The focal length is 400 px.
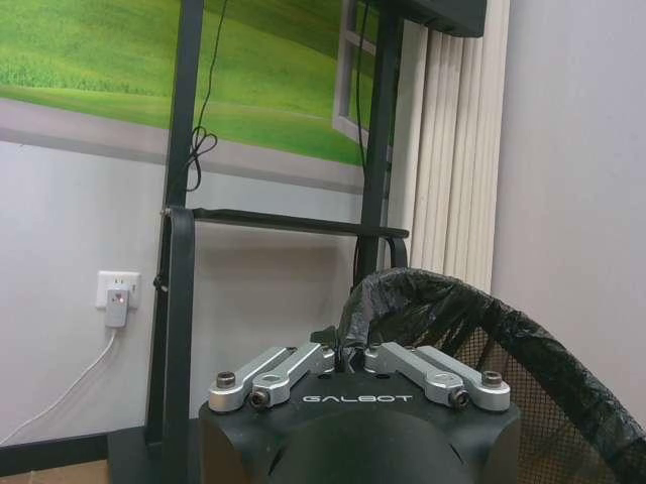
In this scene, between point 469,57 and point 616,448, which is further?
point 469,57

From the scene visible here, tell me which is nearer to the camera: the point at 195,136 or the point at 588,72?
the point at 195,136

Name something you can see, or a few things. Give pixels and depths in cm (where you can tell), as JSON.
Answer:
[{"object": "mesh wall", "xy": [524, 403]}, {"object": "black bag liner", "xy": [424, 304], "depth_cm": 28.2}]

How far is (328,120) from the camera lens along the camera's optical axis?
44.90 inches

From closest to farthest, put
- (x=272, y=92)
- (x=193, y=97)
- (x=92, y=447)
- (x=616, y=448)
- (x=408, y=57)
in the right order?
(x=616, y=448) → (x=193, y=97) → (x=92, y=447) → (x=272, y=92) → (x=408, y=57)

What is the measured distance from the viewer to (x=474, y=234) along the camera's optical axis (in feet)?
4.046

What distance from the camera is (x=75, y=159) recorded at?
0.853 m

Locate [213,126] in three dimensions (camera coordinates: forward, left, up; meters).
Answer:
(0.990, 0.278, 0.307)

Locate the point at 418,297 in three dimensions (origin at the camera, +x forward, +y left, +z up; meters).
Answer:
(0.278, -0.065, -0.034)

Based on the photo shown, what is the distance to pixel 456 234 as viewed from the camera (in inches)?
47.31

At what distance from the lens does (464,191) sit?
1208mm

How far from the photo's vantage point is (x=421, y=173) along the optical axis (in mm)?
1132

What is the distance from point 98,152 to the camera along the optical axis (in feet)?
2.864

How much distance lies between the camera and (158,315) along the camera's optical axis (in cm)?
82.4

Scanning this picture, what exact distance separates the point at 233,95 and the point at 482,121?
75.5 centimetres

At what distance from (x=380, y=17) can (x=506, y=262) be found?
828mm

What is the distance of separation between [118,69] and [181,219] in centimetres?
42.8

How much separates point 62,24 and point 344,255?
867 millimetres
